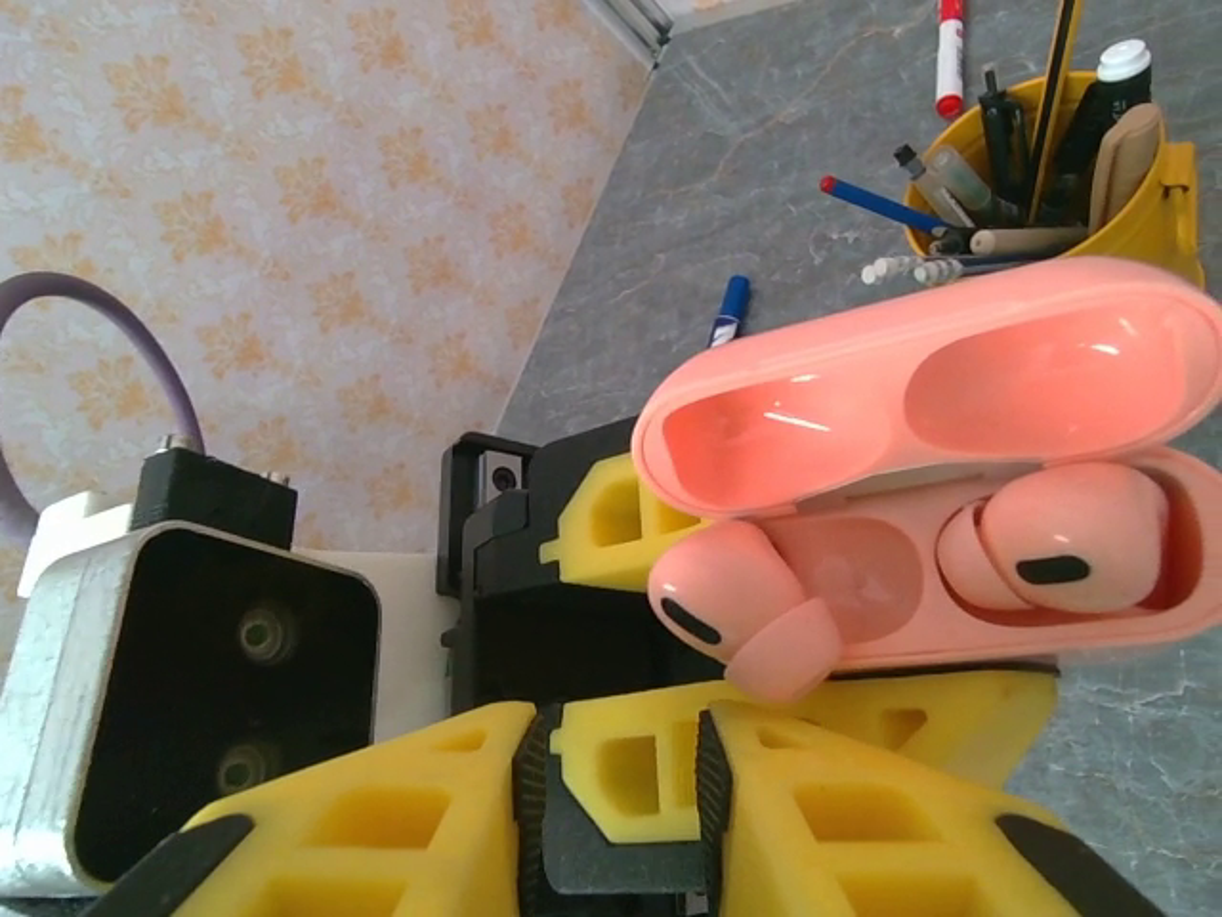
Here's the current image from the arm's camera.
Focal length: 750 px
How far does the camera sit from the salmon-pink stemmed plastic earbud at x=1072, y=535?
Options: 0.11 m | 0.07 m
0.07 m
narrower than 0.027 m, the salmon-pink stemmed plastic earbud at x=1072, y=535?
Options: No | Yes
Yes
